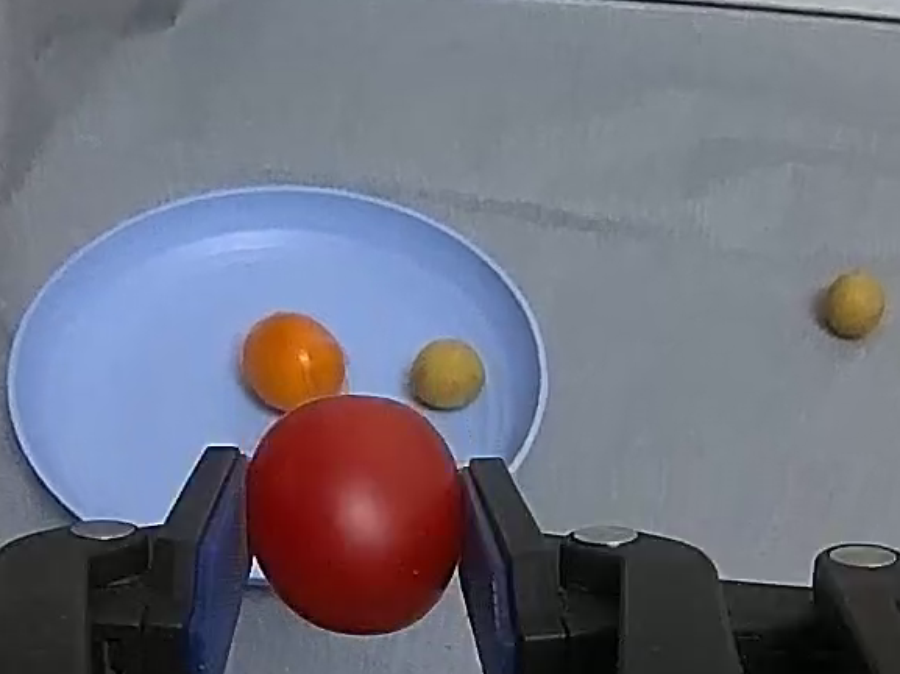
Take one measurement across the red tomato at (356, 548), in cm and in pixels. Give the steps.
Actual size ≈ 2.8 cm
Edges: (356, 395), (356, 635)
Size in the image = 635 − 395 = 240 px
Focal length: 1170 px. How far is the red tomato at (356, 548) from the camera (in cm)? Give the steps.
Distance from the camera = focal length × actual size / size in the image = 1170 × 2.8 / 240 = 13.7 cm
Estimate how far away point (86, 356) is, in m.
0.446
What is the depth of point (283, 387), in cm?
42.3
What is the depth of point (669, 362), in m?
0.460
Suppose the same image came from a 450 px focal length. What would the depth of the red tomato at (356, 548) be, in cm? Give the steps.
Distance from the camera = focal length × actual size / size in the image = 450 × 2.8 / 240 = 5.2 cm
